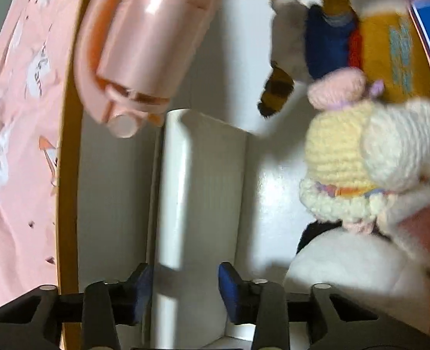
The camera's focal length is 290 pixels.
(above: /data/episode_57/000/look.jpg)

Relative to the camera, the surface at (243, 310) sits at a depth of nine centimetres.
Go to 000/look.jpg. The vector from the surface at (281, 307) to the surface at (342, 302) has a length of two centimetres.
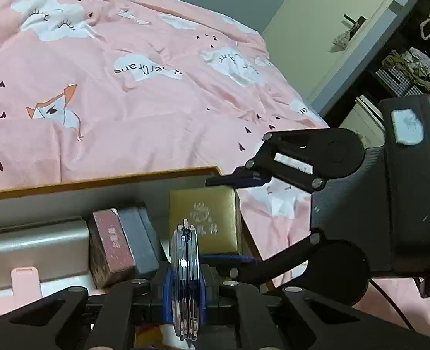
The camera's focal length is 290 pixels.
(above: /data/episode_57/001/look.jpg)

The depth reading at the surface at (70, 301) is eight centimetres.
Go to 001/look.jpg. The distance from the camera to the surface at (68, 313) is seven centimetres.
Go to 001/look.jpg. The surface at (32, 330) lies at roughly five centimetres from the camera.
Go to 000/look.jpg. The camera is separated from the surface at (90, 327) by six centimetres.
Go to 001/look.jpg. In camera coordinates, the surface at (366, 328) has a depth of six centimetres.
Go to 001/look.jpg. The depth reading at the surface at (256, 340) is six centimetres.
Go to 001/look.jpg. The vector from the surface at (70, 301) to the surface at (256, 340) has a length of six centimetres.
